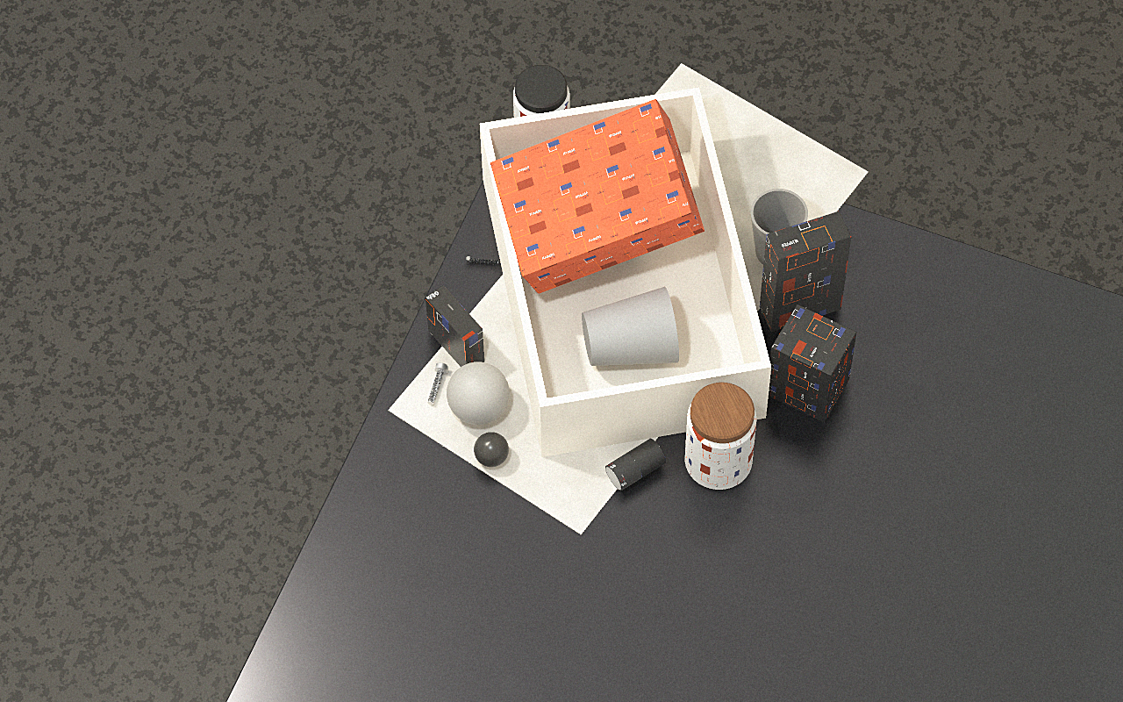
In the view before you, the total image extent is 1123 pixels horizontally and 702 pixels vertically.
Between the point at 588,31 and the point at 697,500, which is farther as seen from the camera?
the point at 588,31

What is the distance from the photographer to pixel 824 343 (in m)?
3.316

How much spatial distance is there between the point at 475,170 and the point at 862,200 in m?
0.578

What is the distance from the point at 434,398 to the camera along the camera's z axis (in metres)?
3.403

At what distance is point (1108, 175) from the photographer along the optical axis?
14.531ft

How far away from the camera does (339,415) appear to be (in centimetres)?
424.3

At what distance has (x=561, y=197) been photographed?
11.050 feet

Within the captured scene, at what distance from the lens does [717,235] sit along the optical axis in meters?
3.467

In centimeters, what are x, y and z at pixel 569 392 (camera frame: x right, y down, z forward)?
(1.0, 4.8, 341.1)

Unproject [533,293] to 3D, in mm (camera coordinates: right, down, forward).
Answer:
(-32, -67, 3476)

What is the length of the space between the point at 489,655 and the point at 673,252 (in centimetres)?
55.2

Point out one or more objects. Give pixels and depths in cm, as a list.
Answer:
- ball [477,393]: 333.9 cm
- box [597,196]: 335.5 cm

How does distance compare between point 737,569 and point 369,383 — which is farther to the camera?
point 369,383

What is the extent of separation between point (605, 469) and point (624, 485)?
1.27 inches

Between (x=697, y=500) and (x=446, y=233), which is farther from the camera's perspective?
(x=446, y=233)

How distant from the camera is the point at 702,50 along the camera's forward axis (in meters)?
4.546

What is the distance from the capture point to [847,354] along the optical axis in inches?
131.29

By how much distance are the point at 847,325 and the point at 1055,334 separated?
0.241m
